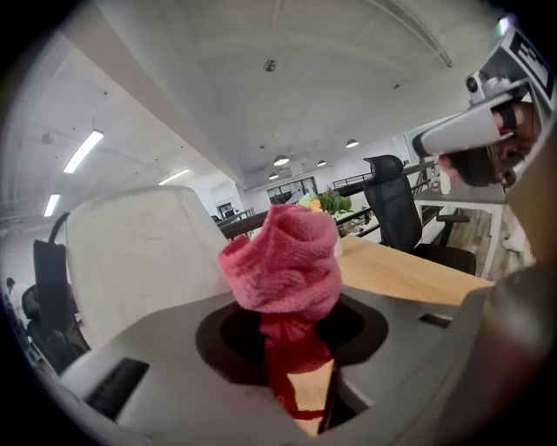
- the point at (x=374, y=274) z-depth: 36.3 centimetres
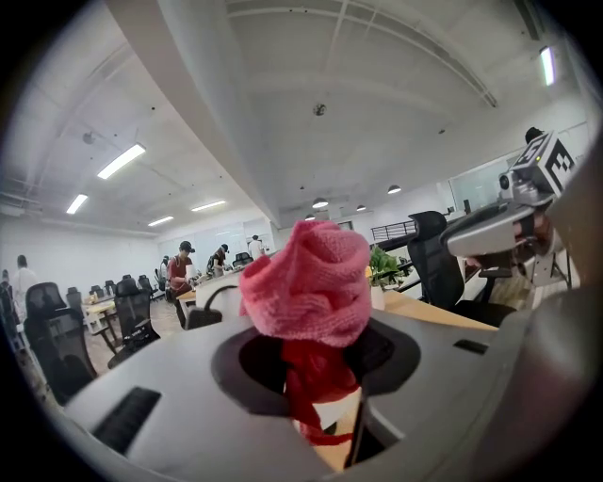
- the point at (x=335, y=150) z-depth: 343.7 centimetres
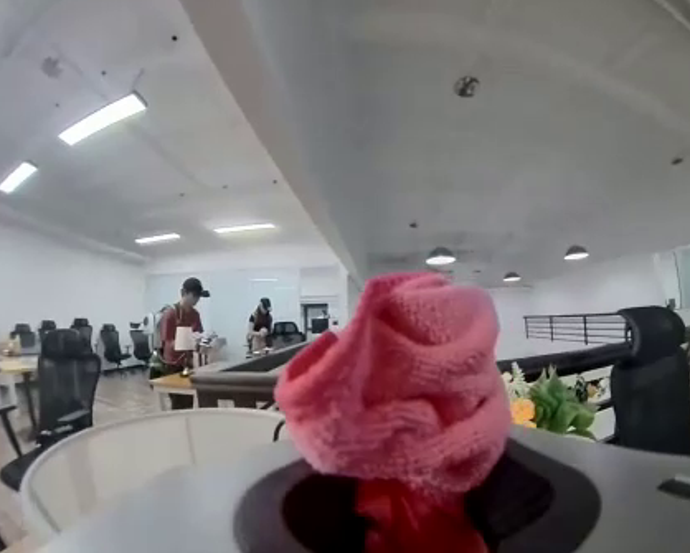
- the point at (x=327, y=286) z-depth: 539.2 centimetres
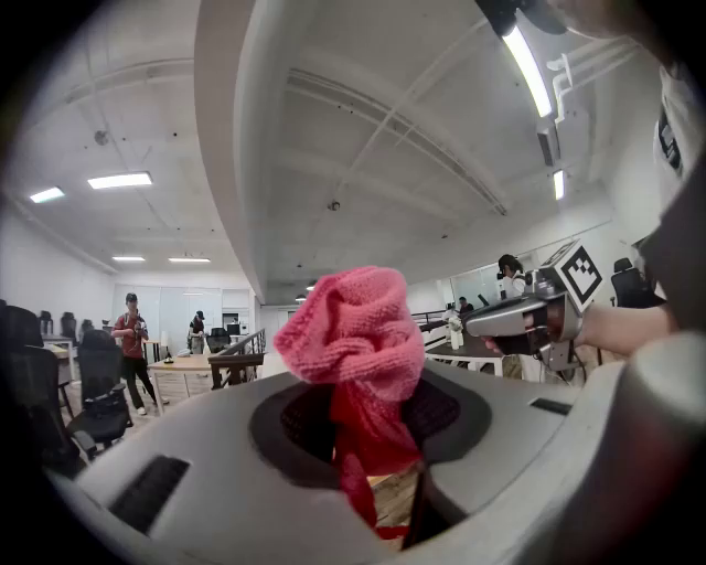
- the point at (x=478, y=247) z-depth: 450.2 centimetres
